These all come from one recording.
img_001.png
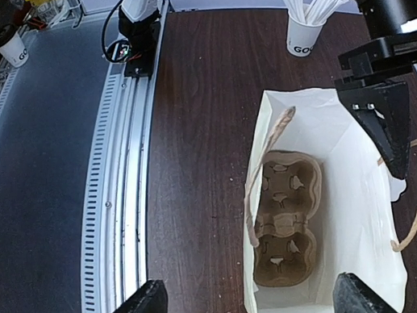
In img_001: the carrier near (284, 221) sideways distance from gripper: Right: 5.5cm.
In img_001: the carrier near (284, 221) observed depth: 39.7cm.
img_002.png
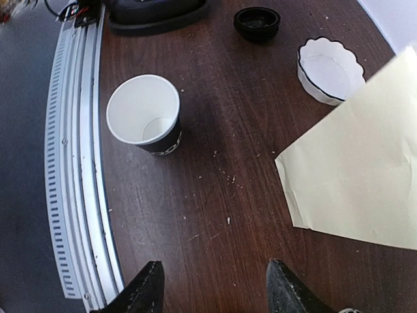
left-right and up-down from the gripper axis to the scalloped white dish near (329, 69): Right: 22.6cm / up: 9.2cm.
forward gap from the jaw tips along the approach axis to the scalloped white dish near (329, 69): 33.8cm.
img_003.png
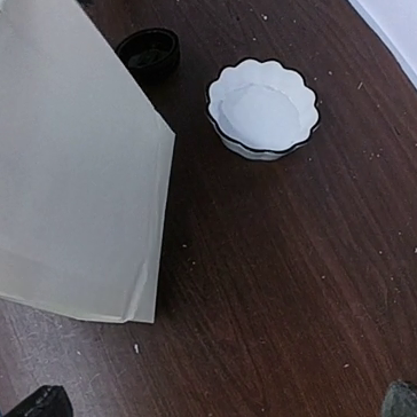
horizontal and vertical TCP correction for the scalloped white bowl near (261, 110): Right: 4.9cm / up: 0.3cm.
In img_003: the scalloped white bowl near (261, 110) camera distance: 48.8cm.
